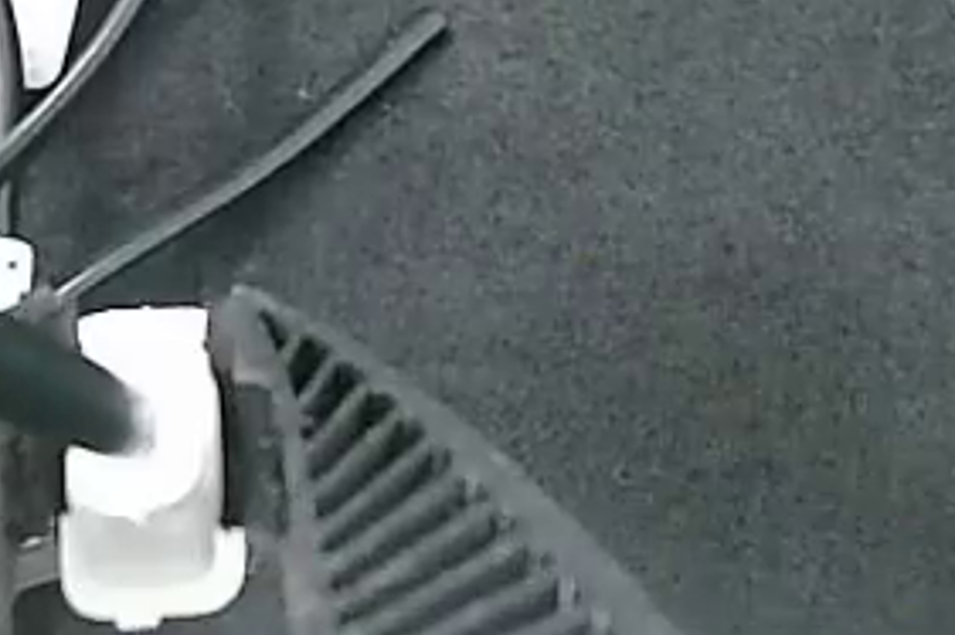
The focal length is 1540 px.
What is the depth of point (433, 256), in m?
0.216
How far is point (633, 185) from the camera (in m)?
0.219
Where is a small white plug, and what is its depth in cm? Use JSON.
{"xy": [134, 504], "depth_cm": 11.7}
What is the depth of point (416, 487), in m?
0.106
